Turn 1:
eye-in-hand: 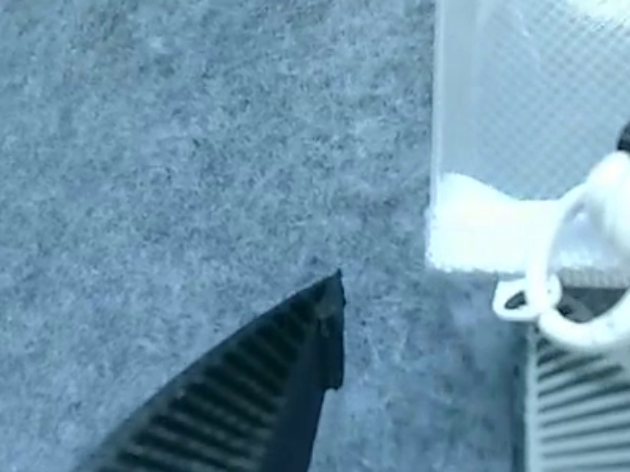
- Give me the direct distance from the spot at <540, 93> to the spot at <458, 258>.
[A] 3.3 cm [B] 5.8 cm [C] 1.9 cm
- [A]
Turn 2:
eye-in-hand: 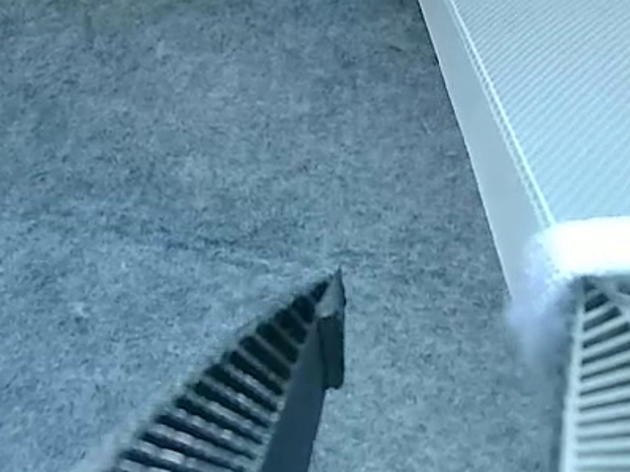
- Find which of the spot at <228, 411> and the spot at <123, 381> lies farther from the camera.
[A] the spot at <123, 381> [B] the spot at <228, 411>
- [A]
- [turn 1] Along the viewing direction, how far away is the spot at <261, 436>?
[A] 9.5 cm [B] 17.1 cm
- [A]
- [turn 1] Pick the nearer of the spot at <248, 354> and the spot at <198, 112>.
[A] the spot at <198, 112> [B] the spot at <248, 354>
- [B]
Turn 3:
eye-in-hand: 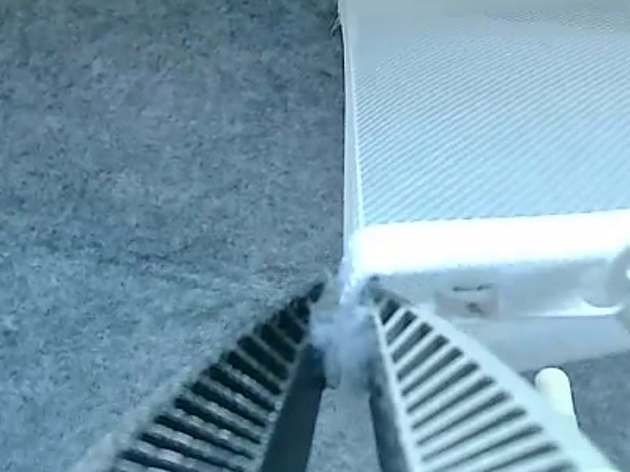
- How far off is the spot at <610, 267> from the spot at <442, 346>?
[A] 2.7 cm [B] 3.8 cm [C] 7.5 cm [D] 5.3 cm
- [B]
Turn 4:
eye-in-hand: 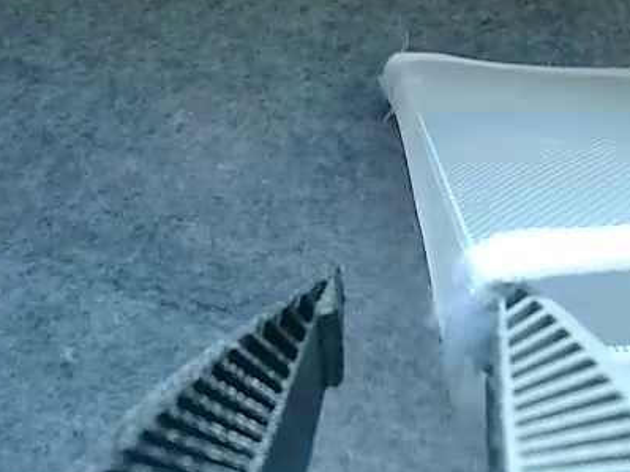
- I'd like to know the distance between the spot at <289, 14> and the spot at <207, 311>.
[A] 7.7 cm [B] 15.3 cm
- [B]
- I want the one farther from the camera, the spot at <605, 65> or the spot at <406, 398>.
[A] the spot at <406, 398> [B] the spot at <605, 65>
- [B]
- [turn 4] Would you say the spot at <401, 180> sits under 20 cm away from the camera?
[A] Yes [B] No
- [B]
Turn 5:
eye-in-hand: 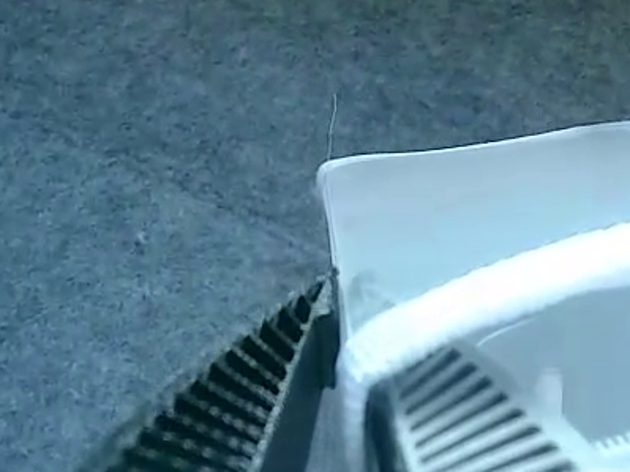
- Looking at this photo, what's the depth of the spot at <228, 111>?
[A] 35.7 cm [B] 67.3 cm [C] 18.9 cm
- [A]
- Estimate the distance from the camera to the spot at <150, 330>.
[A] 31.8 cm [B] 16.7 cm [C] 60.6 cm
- [A]
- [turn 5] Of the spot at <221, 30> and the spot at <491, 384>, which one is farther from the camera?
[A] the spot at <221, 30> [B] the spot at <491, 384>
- [A]
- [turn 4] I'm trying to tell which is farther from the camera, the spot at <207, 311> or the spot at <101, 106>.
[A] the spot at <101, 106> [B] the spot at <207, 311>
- [A]
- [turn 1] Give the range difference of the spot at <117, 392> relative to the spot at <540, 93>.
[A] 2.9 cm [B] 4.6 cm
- [B]
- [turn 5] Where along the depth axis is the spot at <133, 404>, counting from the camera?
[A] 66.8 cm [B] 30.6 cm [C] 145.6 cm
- [B]
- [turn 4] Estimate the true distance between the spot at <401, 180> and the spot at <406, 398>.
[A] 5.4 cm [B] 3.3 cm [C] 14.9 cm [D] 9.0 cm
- [D]
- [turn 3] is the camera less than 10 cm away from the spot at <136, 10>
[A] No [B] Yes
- [A]
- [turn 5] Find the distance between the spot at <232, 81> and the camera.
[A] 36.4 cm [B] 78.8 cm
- [A]
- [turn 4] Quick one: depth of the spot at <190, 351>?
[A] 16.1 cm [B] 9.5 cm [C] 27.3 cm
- [C]
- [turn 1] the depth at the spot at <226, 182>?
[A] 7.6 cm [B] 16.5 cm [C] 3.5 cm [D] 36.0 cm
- [B]
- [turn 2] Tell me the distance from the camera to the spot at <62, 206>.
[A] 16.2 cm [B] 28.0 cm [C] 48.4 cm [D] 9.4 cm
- [B]
